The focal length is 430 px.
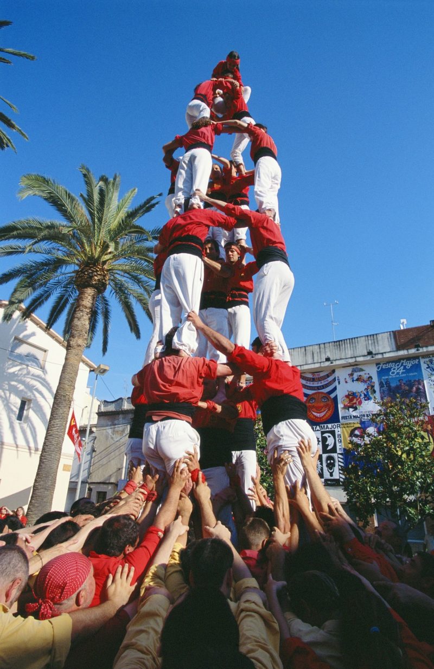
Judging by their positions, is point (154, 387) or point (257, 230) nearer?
point (154, 387)

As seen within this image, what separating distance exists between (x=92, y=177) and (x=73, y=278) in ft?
12.1

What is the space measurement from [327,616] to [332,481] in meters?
21.4

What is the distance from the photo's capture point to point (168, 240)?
20.2 ft

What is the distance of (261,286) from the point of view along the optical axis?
5.68m

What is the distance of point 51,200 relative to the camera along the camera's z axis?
561 inches

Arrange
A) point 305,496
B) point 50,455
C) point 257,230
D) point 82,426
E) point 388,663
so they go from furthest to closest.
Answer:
point 82,426
point 50,455
point 257,230
point 305,496
point 388,663

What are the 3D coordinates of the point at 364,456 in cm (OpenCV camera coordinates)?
(468, 386, 1370)

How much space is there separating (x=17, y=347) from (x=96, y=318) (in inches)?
330

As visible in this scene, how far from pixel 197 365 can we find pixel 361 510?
11.1 metres

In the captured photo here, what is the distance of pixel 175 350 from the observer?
4742 mm

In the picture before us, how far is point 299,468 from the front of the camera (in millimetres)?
4262

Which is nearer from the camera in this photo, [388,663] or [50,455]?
[388,663]

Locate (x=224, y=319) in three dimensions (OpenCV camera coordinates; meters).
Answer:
(0.13, -0.25, 7.06)

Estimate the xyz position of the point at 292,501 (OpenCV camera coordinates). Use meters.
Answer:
(0.67, 1.48, 3.82)

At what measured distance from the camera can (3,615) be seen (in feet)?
6.66

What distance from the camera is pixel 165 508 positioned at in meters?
3.36

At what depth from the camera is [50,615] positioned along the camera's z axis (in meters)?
2.26

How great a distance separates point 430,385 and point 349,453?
10.3 m

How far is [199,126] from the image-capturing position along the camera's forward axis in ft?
23.9

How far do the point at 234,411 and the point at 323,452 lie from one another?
19215 millimetres

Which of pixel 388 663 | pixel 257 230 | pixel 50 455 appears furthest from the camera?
pixel 50 455

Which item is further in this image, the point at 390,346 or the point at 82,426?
the point at 82,426
